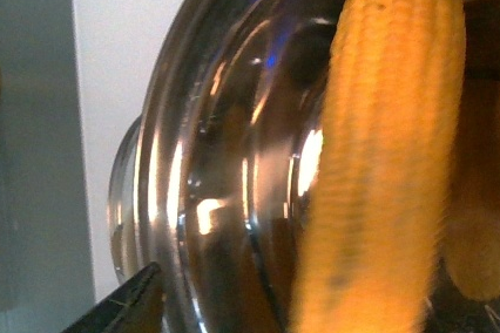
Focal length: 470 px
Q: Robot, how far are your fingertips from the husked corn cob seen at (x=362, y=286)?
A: 62 mm.
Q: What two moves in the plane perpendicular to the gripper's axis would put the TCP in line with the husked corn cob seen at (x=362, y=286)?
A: Right by 9 mm and down by 42 mm.
